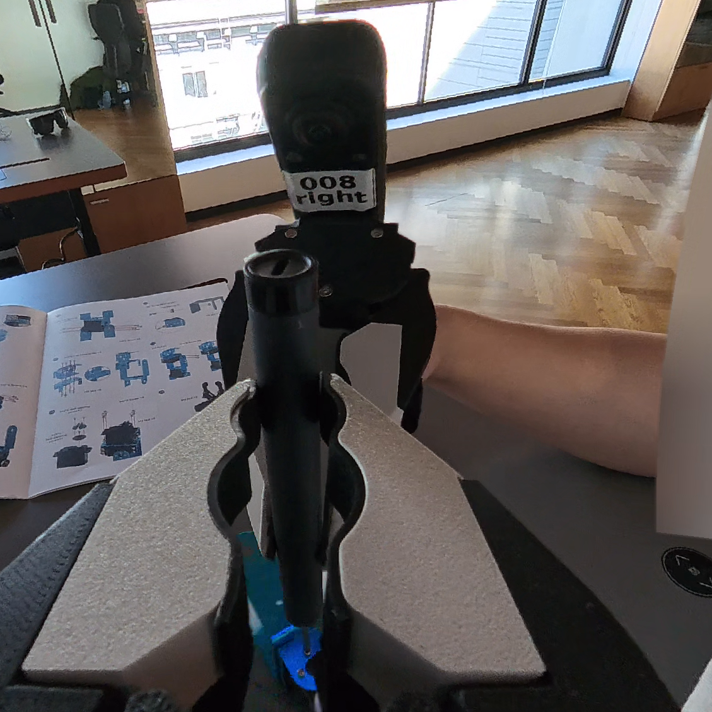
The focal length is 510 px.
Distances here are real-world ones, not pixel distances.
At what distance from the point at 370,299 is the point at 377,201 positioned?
4.9cm

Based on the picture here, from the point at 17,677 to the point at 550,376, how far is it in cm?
35.0

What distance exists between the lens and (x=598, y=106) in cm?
566.1

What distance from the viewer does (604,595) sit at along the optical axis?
310 millimetres

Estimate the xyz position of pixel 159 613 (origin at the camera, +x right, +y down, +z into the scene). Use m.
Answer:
(-0.027, 0.036, 0.063)

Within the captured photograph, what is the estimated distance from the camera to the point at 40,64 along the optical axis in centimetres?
242.2

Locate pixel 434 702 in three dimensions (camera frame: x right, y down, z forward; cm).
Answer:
(0.9, 4.2, 5.8)

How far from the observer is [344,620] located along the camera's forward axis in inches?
2.61

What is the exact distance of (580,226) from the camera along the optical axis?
3.585 metres

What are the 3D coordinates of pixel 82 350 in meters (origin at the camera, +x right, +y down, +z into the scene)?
(-0.281, -0.003, 0.494)

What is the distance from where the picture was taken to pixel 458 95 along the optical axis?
4946 mm

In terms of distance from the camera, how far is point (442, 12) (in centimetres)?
445.4

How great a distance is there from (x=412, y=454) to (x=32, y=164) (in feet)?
4.956

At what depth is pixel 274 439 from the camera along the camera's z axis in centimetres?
13.2

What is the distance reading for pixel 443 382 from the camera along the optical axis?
1.169 feet
